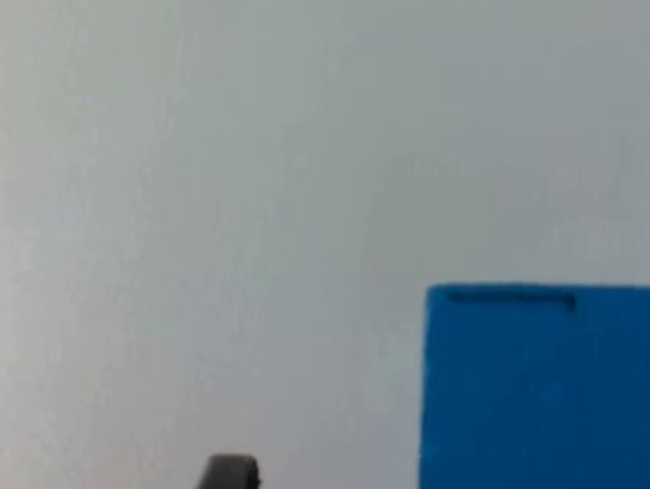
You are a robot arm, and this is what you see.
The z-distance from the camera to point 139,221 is 18 centimetres.
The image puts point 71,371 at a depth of 18 centimetres.
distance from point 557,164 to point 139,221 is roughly 8 centimetres
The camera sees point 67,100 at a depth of 19 centimetres.
